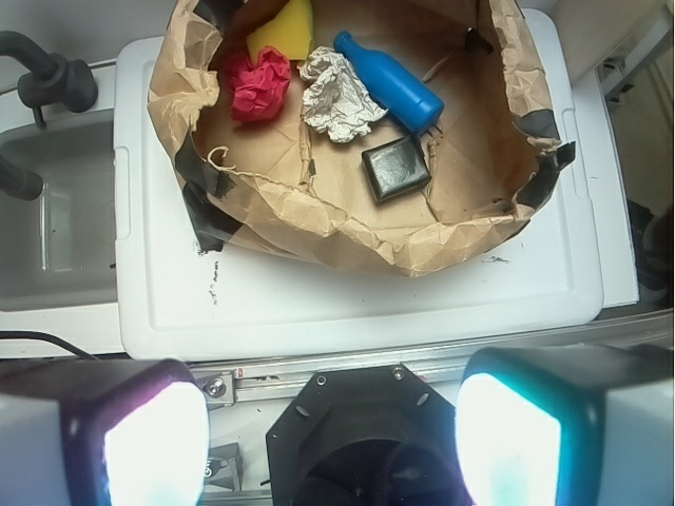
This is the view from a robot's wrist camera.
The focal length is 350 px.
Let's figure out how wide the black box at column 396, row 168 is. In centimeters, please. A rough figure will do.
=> 5 centimeters
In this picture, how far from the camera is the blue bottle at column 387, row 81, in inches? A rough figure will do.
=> 11 inches
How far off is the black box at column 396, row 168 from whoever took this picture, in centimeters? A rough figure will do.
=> 28 centimeters
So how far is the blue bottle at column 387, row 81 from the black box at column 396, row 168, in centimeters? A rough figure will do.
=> 7 centimeters
